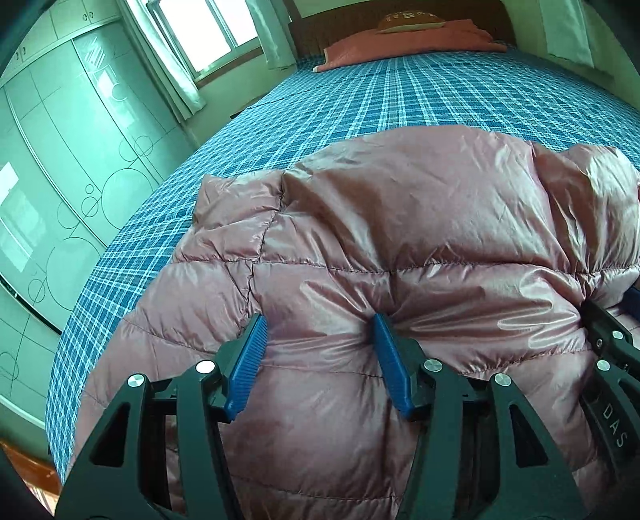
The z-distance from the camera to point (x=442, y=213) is 3.8 in.
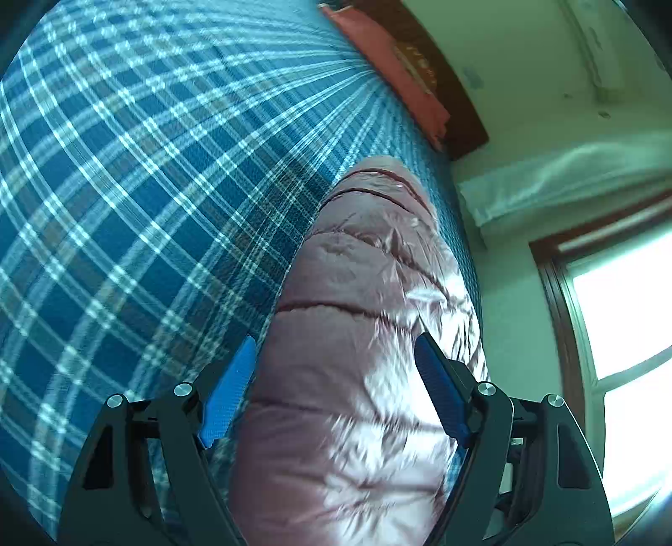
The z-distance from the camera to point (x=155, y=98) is 5.1 in.
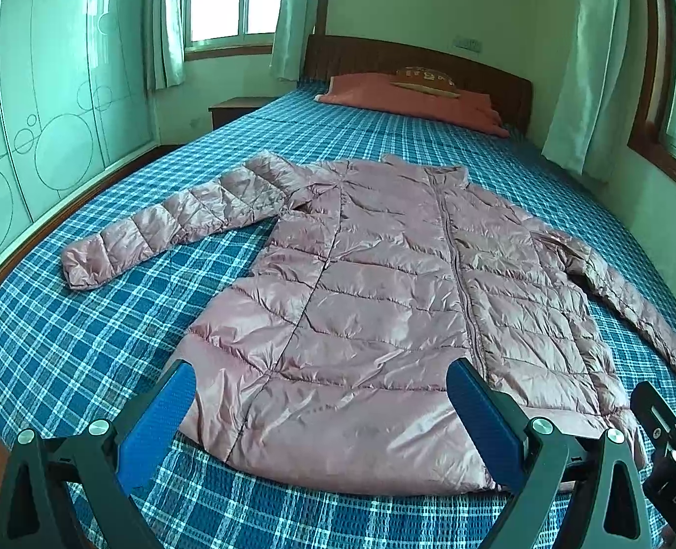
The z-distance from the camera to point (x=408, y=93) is 51.3 in.
